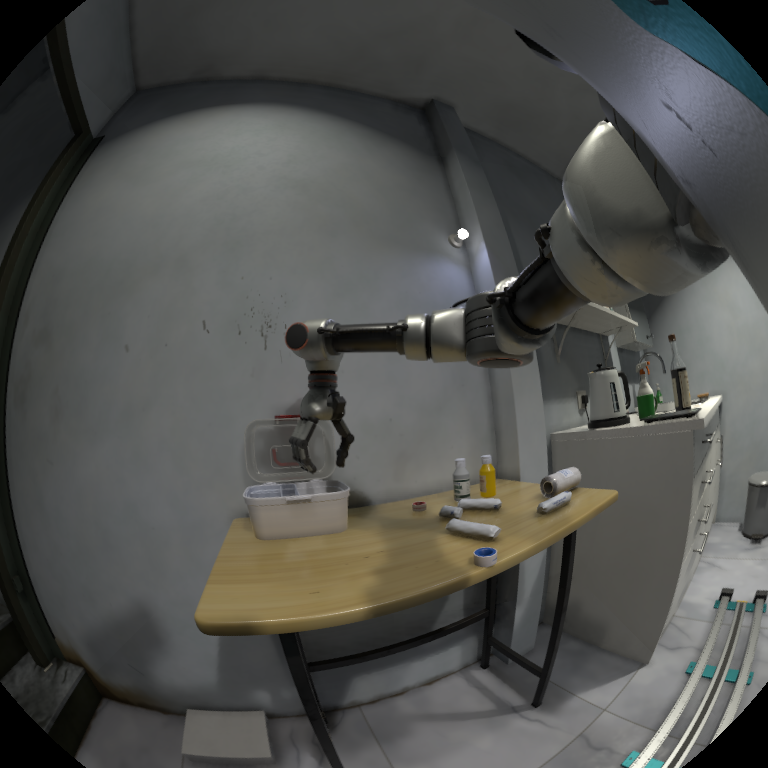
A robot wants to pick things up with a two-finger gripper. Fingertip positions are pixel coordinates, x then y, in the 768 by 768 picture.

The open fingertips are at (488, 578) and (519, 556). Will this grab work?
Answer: No

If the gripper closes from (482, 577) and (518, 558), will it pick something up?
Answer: No

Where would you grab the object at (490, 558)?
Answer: [[466, 561], [503, 559]]

